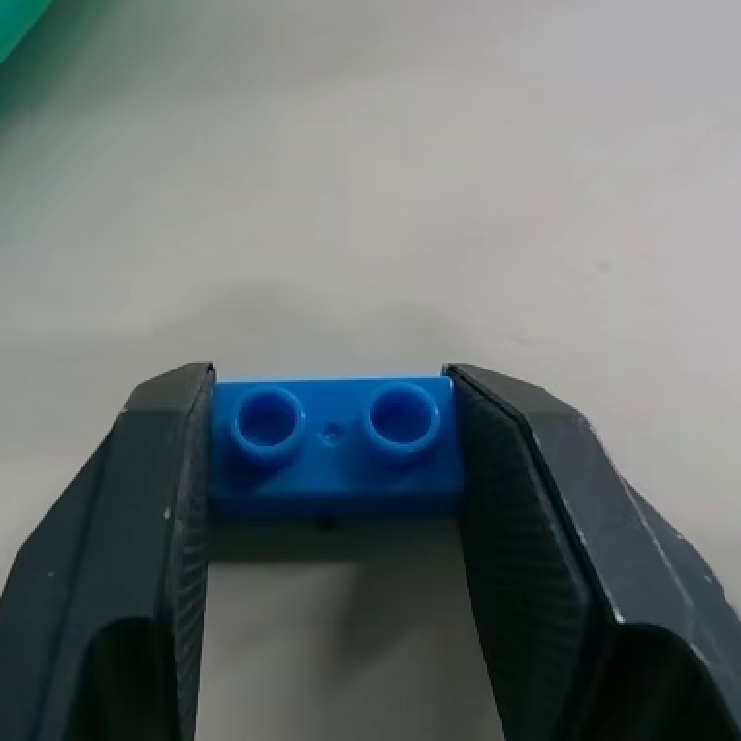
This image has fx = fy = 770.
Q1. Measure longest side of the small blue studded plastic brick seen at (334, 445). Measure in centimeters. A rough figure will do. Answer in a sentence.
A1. It measures roughly 3 cm.

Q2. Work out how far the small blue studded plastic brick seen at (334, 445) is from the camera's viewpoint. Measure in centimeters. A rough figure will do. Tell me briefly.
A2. 9 cm from the camera.

